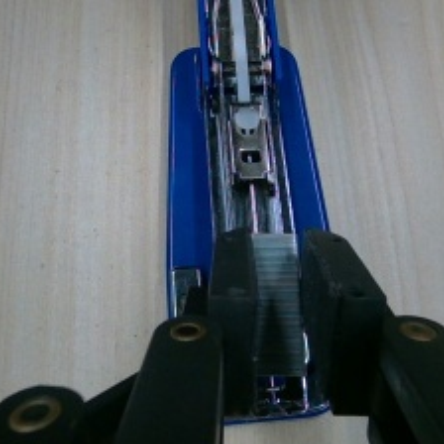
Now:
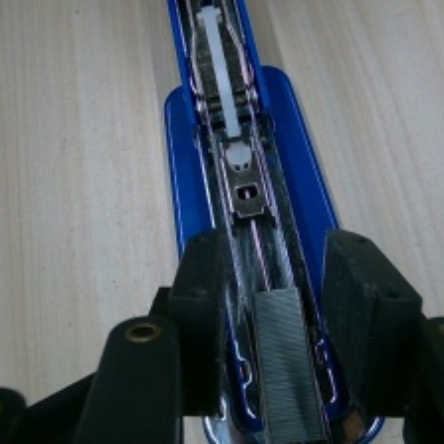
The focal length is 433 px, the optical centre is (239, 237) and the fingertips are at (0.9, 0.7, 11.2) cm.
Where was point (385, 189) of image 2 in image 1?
[369, 181]
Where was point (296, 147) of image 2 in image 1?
[295, 128]
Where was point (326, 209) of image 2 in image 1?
[315, 189]
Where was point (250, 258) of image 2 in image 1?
[244, 219]
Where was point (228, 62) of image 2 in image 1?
[247, 31]
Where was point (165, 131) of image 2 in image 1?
[168, 90]
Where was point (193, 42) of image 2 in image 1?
[215, 5]
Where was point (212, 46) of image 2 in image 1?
[233, 13]
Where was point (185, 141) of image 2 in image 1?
[188, 102]
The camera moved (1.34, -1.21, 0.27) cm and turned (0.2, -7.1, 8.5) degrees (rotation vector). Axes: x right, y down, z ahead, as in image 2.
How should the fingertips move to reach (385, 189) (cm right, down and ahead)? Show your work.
Same point in image 1: (369, 181)
Lens distortion: small
Corrected for the turn = (369, 181) rotated by (-0.2, 7.1, -8.5) degrees = (420, 156)
Parallax in x = 420 − 385 = 35 px
Pixels from centre = 420 − 239 = 181 px
Depth = (focal length × move right − pixels from centre × move ahead) ÷ parallax = (433 × 1.34 − 181 × 0.27) ÷ 35 = (580.22 − 48.87) ÷ 35 = 531.35 ÷ 35 = 15.2 cm
Right of the camera = (x − centre x) × depth ÷ focal length = (385 − 239) × 15.2 ÷ 433 = 5.1 cm
Down from the camera = (y − centre y) × depth ÷ focal length = (189 − 237) × 15.2 ÷ 433 = -1.7 cm
From the fingertips = (right, down, depth) − fingertips = (5.1, -1.7, 15.2) − (0.9, 0.7, 11.2) = (4.2, -2.4, 4.0) cm
If I closed now, would that point be between the fingertips? no
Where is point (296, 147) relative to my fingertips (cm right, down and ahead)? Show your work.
Same point in image 1: (295, 128)
Lens distortion: small
Corrected for the turn = (295, 128) rotated by (-0.2, 7.1, -8.5) degrees = (333, 116)
Parallax in x = 333 − 296 = 37 px
Pixels from centre = 333 − 239 = 94 px
Depth = (focal length × move right − pixels from centre × move ahead) ÷ parallax = (433 × 1.34 − 94 × 0.27) ÷ 37 = (580.22 − 25.38) ÷ 37 = 554.84 ÷ 37 = 15.0 cm
Right of the camera = (x − centre x) × depth ÷ focal length = (296 − 239) × 15.0 ÷ 433 = 2.0 cm
Down from the camera = (y − centre y) × depth ÷ focal length = (147 − 237) × 15.0 ÷ 433 = -3.1 cm
From the fingertips = (right, down, depth) − fingertips = (2.0, -3.1, 15.0) − (0.9, 0.7, 11.2) = (1.1, -3.8, 3.8) cm
If I closed now, would that point be between the fingertips? no
